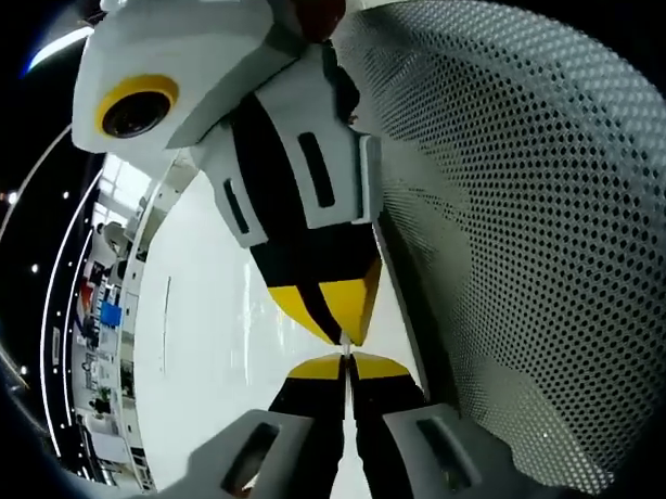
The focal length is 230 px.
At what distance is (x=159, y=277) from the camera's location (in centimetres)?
62.9

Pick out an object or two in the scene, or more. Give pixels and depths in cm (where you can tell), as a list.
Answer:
- bag (533, 225)
- glossy white table (229, 344): 27.7 cm

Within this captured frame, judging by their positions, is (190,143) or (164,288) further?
(164,288)

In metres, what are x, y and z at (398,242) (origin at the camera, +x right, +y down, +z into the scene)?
(0.057, -0.006, 0.196)

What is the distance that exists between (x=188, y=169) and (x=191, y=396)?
13.050 feet

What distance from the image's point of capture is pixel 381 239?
8.09 inches

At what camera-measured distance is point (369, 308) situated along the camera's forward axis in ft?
0.350

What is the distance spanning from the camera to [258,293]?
27.7 cm

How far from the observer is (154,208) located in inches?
85.57

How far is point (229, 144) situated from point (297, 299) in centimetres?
8.1

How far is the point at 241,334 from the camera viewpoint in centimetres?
27.0

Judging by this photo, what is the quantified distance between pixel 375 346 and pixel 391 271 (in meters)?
0.064

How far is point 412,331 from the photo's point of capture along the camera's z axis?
164 mm

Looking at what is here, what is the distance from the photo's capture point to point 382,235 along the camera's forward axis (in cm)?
20.8

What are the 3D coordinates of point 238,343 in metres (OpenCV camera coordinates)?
(-0.126, 0.123, 0.268)

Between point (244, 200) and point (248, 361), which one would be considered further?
point (248, 361)

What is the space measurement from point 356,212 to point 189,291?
471 mm

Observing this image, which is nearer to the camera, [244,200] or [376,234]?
[244,200]
